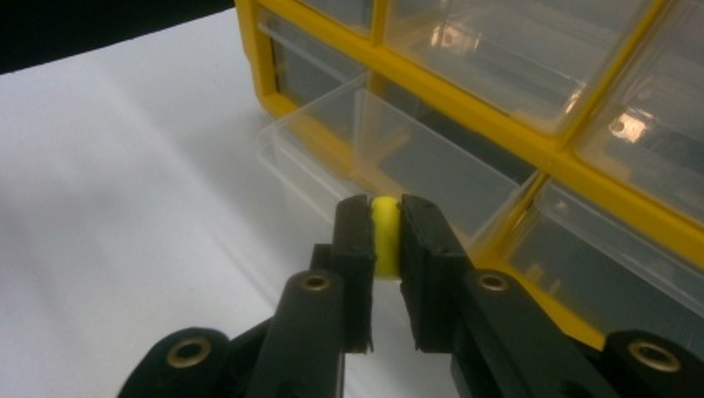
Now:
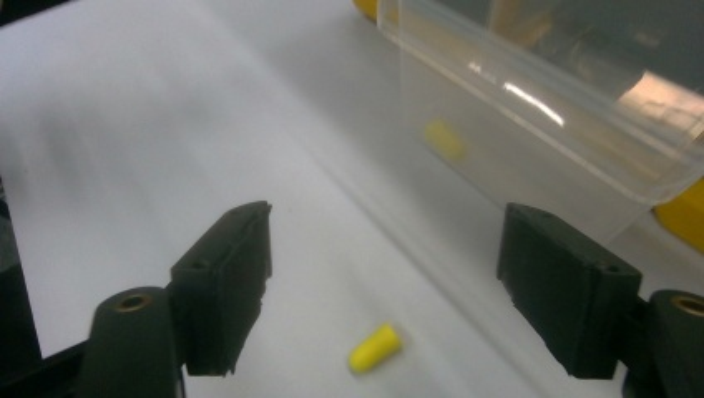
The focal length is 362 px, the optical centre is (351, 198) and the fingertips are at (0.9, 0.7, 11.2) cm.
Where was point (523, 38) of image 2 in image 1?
[388, 147]
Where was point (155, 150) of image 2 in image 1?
[63, 238]
